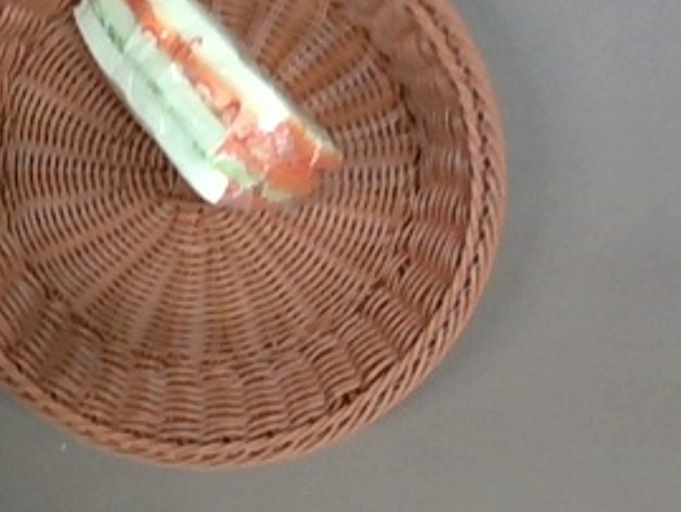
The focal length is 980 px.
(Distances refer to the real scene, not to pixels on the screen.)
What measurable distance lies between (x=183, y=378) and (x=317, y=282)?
0.297 ft

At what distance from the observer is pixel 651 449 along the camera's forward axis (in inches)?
22.76

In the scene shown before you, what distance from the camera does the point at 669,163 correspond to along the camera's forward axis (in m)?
0.533

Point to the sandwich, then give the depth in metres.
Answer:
[201,74], 0.405 metres

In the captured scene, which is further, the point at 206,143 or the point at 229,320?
the point at 229,320

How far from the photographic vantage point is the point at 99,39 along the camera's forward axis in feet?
1.480

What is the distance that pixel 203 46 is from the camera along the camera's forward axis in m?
0.411

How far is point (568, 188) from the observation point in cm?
53.5

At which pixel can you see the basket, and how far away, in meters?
(168, 315), 0.531 meters

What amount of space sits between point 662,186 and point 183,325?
10.47 inches

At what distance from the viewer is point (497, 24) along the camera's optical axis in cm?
50.9

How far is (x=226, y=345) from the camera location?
0.538 metres

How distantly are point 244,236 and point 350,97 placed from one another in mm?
92

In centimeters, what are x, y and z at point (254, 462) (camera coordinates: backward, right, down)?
(-51.4, -4.6, 10.6)

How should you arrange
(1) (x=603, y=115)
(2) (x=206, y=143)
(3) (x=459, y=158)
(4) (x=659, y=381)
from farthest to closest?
(4) (x=659, y=381) > (1) (x=603, y=115) > (3) (x=459, y=158) > (2) (x=206, y=143)

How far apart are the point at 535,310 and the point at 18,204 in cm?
28.6

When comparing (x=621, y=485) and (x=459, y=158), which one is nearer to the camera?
(x=459, y=158)

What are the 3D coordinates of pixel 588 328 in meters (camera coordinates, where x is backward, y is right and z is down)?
(-0.557, 0.135, 0.039)

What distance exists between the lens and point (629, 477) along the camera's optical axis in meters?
0.583
